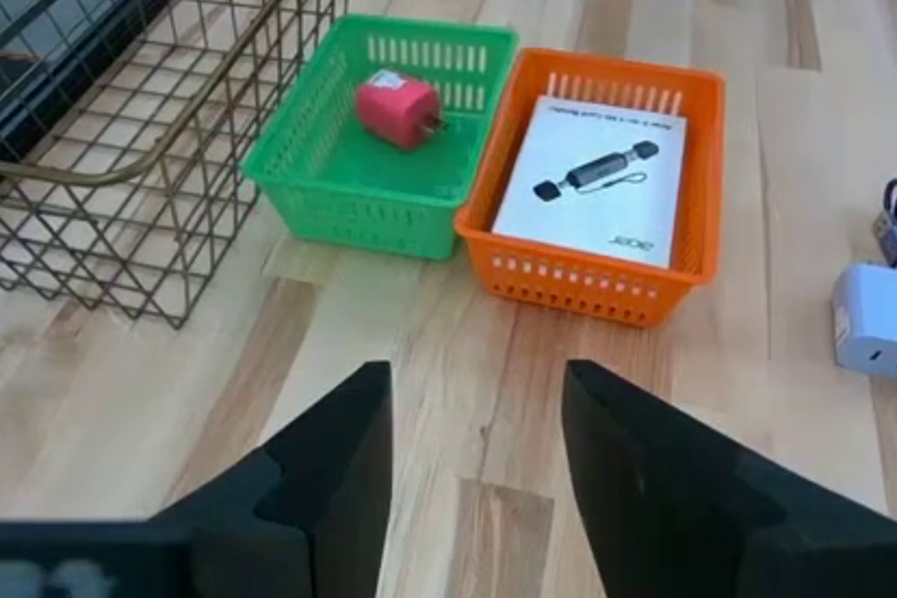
**With respect to the gripper, is the small white charger located on the left or on the right?**
My answer: right.

**Is the gripper going to be short of the small white charger even after moving 9 cm in the direction it points?**
yes

